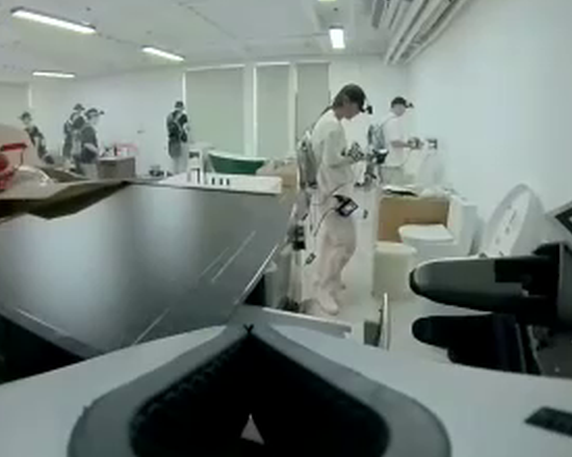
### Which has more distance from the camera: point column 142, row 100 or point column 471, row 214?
Point column 142, row 100 is deeper.

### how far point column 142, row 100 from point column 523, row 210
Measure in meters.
The distance is about 5.0 m.

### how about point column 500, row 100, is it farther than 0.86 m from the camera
yes

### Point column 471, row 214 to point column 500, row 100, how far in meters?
They're about 1.0 m apart.

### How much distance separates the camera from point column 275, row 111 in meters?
4.8 m, roughly.

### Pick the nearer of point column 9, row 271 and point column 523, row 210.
The closer one is point column 9, row 271.

